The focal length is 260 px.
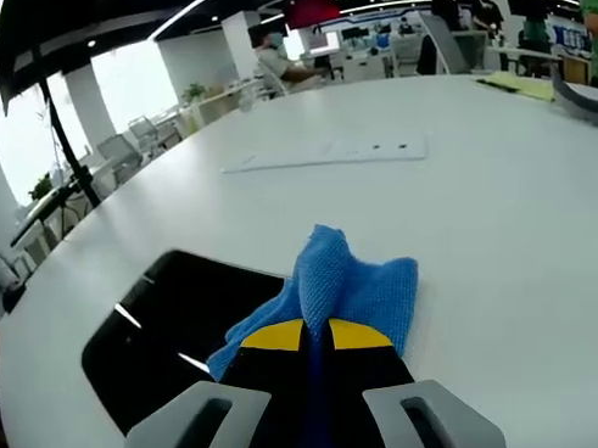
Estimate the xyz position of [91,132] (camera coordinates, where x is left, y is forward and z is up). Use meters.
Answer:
(3.526, 3.080, 1.473)

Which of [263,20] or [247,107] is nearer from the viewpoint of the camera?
[247,107]

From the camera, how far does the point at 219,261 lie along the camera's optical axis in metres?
0.206

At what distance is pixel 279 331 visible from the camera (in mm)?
98

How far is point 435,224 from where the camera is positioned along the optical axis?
0.571ft

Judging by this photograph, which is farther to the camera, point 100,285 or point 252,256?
point 100,285

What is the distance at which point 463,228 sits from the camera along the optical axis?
0.527 ft

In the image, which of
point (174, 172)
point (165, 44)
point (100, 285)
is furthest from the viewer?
point (165, 44)

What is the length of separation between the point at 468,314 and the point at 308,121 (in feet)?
1.527

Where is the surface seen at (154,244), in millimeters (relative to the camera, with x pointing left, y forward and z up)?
(177, 278, -27)

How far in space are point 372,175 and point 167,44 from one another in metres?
5.926

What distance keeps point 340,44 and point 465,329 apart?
2966mm

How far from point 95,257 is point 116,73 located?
16.465ft

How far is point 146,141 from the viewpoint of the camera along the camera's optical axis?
3.108 metres

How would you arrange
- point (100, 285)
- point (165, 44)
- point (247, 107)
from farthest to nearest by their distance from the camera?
point (165, 44) > point (247, 107) > point (100, 285)

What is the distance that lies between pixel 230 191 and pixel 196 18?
232.35 inches

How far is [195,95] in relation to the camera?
3.414 metres

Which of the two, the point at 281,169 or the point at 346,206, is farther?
the point at 281,169

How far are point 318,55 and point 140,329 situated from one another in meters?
2.912

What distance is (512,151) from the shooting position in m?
0.209

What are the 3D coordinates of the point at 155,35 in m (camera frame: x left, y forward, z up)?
(2.902, 3.464, 3.667)

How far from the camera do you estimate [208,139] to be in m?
0.661

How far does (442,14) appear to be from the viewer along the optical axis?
39.66 inches
